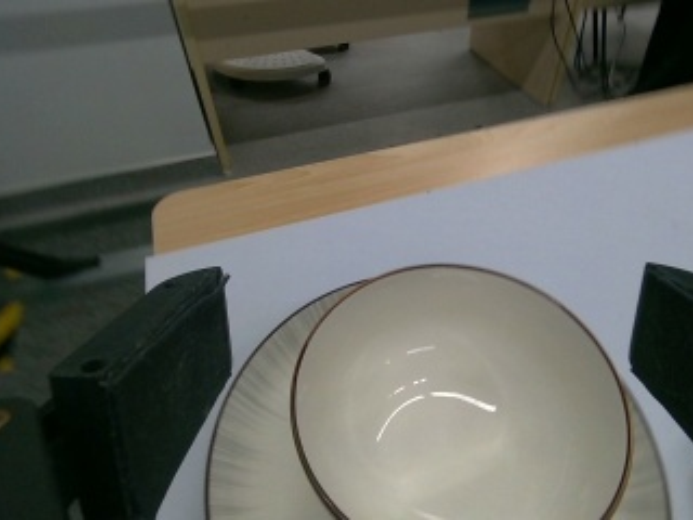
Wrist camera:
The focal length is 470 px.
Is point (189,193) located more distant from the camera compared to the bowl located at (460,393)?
yes
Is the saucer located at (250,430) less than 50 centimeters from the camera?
yes
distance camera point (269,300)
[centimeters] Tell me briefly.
Approximately 28.7 centimeters.
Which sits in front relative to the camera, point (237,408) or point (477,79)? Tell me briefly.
Should be point (237,408).
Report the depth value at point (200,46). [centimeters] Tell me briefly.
Roughly 120.1 centimeters.
